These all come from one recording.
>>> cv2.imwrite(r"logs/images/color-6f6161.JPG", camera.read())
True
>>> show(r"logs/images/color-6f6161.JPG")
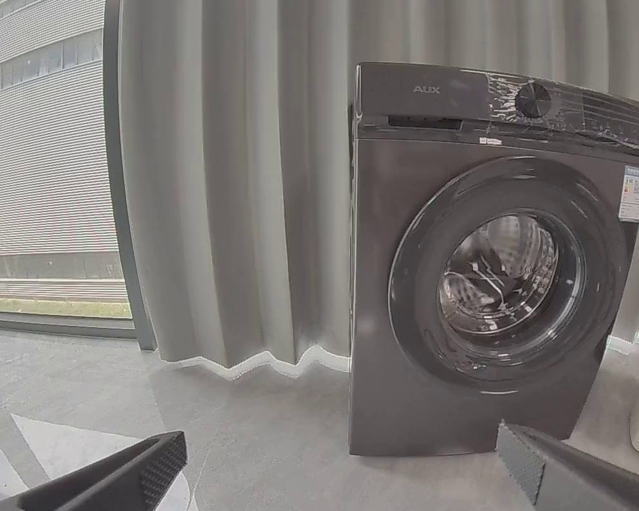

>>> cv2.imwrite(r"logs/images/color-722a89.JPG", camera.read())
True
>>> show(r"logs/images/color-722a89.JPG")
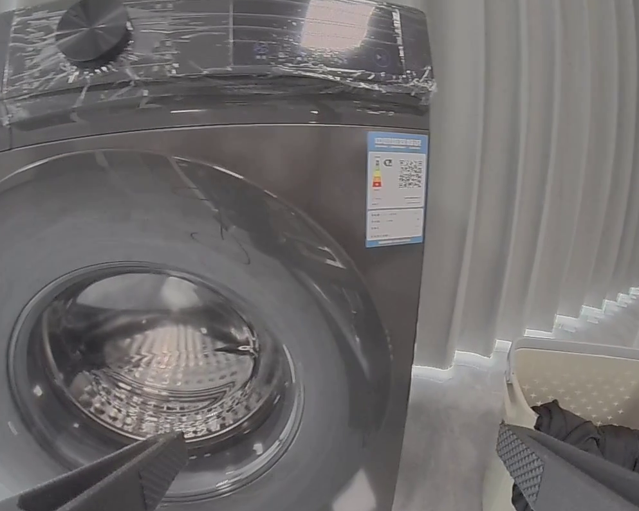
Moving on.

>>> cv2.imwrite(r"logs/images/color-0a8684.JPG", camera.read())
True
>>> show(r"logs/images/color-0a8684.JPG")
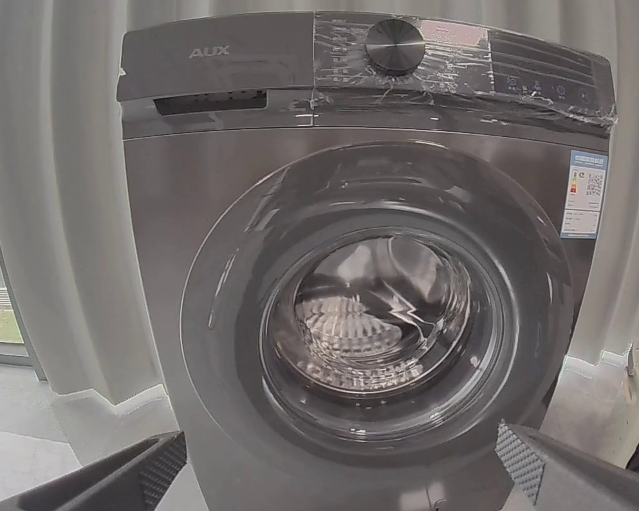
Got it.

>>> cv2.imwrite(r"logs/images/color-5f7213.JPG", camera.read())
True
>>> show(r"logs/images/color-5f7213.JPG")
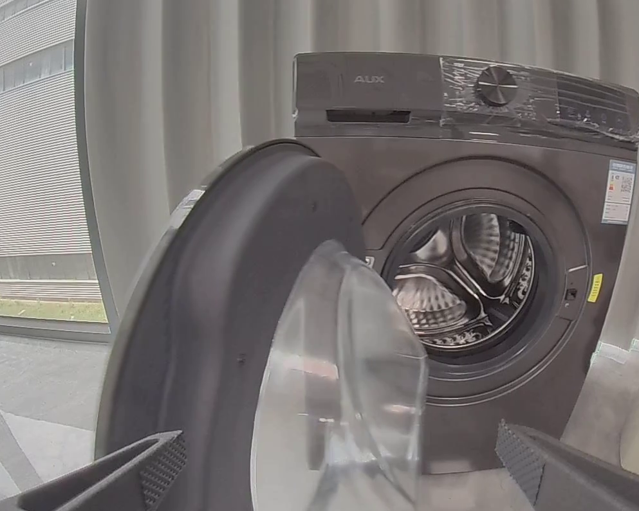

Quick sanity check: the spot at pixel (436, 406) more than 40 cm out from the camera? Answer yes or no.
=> yes
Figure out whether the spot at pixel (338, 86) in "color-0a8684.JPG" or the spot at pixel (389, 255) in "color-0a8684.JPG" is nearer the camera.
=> the spot at pixel (338, 86) in "color-0a8684.JPG"
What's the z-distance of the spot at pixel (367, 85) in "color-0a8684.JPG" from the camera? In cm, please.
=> approx. 30.6 cm
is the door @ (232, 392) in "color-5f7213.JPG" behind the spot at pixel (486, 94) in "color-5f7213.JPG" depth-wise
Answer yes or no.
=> no
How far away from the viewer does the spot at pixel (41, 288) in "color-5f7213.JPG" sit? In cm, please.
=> approx. 136.1 cm
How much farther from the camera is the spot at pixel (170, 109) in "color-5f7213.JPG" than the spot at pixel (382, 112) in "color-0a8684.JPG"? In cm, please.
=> 50.1 cm
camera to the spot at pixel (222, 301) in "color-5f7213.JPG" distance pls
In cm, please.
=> approx. 14.4 cm
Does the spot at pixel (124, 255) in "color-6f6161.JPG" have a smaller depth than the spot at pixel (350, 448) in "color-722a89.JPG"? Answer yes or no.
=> no
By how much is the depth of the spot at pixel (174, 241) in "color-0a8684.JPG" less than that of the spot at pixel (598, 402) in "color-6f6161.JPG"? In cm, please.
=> 43.5 cm
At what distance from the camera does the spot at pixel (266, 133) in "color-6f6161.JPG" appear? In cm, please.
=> approx. 88.7 cm
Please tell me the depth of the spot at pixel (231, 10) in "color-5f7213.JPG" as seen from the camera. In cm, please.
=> approx. 73.8 cm
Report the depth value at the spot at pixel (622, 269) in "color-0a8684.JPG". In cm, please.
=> approx. 85.4 cm
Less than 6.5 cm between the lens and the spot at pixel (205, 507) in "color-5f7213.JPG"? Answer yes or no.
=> no
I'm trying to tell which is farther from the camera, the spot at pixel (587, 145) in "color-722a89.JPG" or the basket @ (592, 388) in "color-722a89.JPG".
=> the spot at pixel (587, 145) in "color-722a89.JPG"
